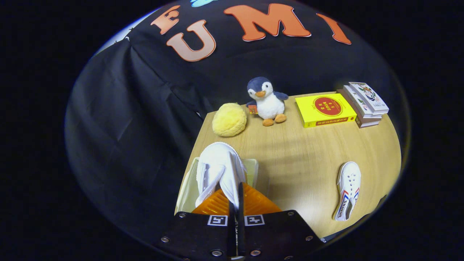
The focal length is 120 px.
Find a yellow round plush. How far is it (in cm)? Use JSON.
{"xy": [229, 119], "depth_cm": 46.1}
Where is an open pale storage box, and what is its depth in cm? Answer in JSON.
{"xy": [186, 189], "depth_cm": 26.6}
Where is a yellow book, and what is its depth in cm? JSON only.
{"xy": [325, 110], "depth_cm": 37.7}
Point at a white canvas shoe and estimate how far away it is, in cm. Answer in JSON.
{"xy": [219, 170], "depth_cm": 13.5}
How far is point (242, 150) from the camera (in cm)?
46.8
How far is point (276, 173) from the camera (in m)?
0.355
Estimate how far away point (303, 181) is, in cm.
30.0
